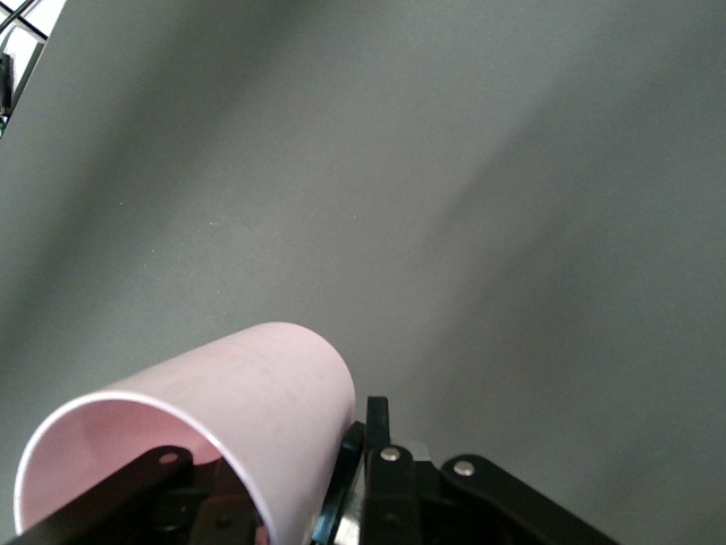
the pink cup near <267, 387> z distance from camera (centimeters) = 12
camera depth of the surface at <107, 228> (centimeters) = 49
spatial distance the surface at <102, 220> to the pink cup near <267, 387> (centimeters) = 47
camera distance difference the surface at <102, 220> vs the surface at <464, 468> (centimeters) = 38
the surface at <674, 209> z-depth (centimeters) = 44
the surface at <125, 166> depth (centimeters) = 47
